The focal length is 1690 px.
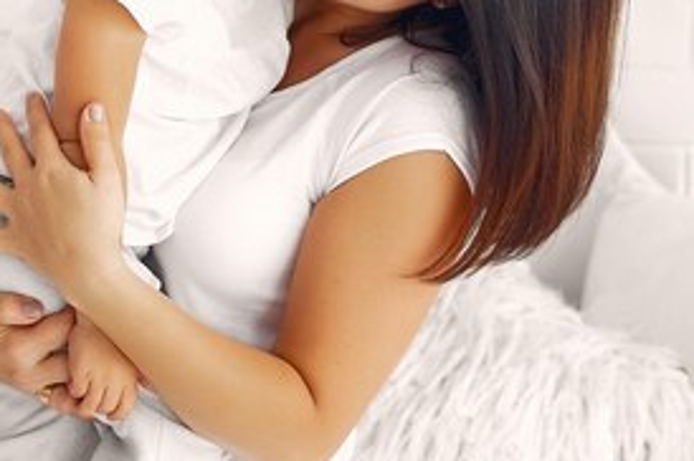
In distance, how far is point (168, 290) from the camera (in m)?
1.36

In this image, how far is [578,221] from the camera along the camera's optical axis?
2173 millimetres

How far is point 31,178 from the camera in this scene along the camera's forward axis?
125 centimetres

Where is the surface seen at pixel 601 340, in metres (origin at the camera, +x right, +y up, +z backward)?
(0.27, -0.12, -1.86)

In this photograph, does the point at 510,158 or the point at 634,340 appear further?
the point at 634,340

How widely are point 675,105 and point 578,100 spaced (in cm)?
92

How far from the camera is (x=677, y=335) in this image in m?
1.93

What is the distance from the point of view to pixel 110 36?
123 centimetres

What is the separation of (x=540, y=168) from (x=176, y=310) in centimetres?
30

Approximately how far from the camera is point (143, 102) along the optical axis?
130 centimetres

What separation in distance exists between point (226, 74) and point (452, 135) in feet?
0.60

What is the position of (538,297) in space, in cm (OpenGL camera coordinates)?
(21, -7, -191)

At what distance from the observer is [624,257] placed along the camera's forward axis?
2.05m

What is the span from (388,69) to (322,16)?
121mm

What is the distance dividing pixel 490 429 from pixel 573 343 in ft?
0.48

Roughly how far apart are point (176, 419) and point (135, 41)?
0.30m

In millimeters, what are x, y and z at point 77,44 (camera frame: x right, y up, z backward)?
(-200, 138, -1235)

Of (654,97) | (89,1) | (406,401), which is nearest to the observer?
(89,1)

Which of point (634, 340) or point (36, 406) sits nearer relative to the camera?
point (36, 406)

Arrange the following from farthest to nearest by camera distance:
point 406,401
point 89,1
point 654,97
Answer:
point 654,97
point 406,401
point 89,1

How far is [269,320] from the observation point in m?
1.36

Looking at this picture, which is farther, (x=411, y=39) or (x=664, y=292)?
(x=664, y=292)

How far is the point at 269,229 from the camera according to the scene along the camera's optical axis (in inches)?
52.3
